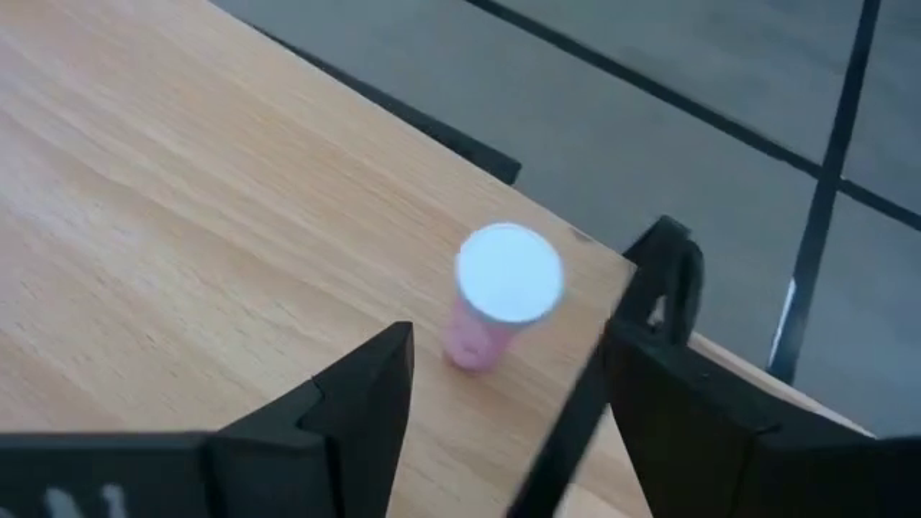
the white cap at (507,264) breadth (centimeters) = 2.6
